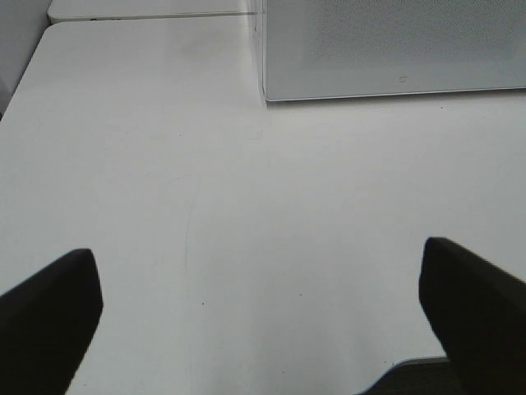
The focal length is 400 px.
- Along the gripper's pointing direction, would the microwave near (324, 48) lie beyond a 0.64 m advance? (Y/N)
- N
- Gripper needs to go left or right to reach the microwave near (324, 48)?
- Right
